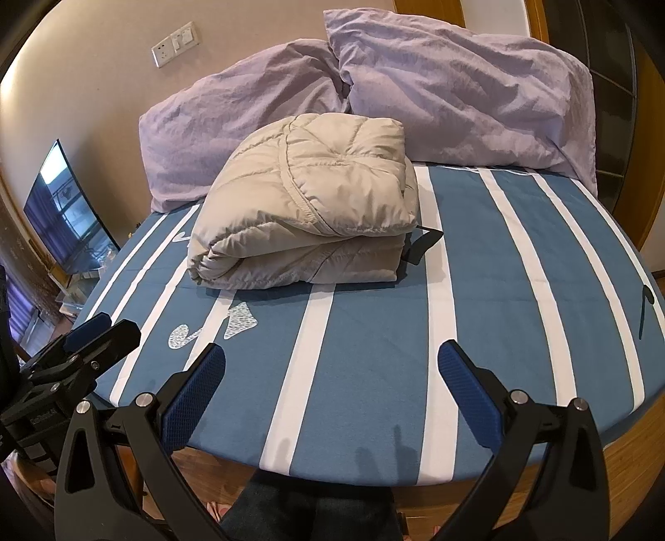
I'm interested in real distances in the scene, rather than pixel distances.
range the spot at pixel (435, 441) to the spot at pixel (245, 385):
0.185 metres
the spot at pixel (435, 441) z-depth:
0.157 metres
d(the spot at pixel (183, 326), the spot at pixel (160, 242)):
0.309 metres
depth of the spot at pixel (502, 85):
0.317 metres
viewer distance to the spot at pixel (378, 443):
0.168 metres
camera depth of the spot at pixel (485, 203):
0.349 metres
